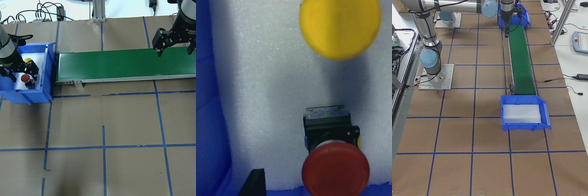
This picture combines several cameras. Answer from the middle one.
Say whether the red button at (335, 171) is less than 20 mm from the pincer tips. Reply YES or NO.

NO.

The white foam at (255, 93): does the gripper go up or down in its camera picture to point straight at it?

Up.

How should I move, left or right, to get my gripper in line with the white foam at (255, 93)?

Left.

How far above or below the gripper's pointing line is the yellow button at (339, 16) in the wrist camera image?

Up by 95 mm.

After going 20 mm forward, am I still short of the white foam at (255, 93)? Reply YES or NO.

YES.

